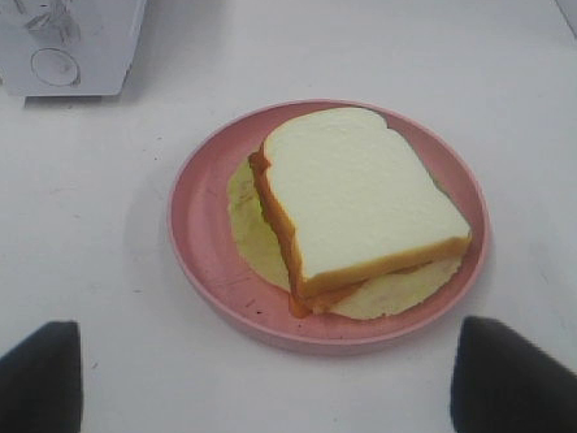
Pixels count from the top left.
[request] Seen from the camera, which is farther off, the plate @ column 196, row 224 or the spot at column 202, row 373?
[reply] The plate @ column 196, row 224.
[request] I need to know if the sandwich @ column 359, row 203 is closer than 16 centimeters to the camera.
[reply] No.
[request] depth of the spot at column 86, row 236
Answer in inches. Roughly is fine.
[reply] 18 inches.
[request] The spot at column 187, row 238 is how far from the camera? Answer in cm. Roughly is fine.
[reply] 44 centimeters.
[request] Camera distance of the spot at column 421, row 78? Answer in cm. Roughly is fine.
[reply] 56 centimeters.
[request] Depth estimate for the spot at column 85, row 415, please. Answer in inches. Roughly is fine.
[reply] 15 inches.
